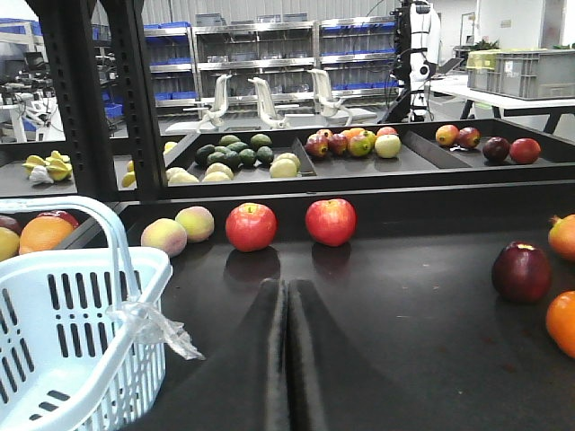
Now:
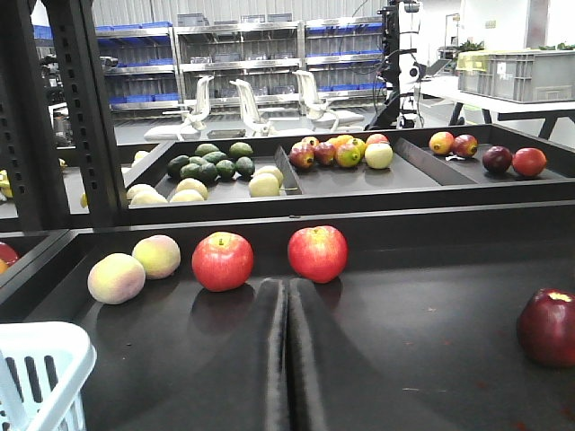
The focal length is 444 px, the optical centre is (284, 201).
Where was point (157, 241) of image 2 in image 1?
[195, 211]
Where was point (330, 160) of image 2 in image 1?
[342, 150]
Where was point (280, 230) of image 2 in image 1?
[299, 203]
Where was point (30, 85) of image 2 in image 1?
[90, 79]
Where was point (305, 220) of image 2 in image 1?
[320, 195]
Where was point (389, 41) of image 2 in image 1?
[401, 41]
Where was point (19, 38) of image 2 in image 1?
[81, 39]
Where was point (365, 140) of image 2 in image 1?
[375, 132]
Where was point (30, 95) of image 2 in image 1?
[90, 87]
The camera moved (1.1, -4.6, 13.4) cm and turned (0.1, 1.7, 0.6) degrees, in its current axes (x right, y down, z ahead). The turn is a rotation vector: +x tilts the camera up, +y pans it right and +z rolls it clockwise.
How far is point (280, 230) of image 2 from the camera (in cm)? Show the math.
Same point in image 1: (299, 203)
Lens distortion: small
Corrected for the turn = (299, 203) rotated by (-0.1, -1.7, -0.6) degrees = (286, 204)
Shift in y = 204 − 230 = -26 px
Pixels from centre = 204 − 201 = 3 px
Depth = (focal length × move down − pixels from centre × move ahead) ÷ shift = (444 × (-4.6) − 3 × 13.4) ÷ (-26) = (-2042.4 − 40.2) ÷ (-26) = -2082.6 ÷ (-26) = 80.1 cm
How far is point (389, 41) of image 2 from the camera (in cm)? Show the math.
Same point in image 1: (401, 41)
Lens distortion: small
Corrected for the turn = (401, 41) rotated by (-0.1, -1.7, -0.6) degrees = (385, 42)
Shift in x = 385 − 389 = -4 px, too small to triangulate
Estimated depth ≈ 232.9 cm
